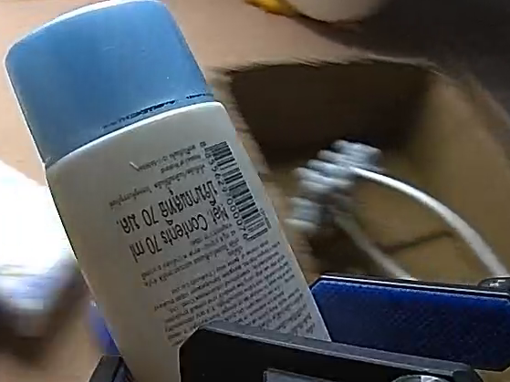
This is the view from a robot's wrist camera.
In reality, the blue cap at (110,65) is 39 mm wide.
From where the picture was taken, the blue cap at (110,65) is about 110 mm away.
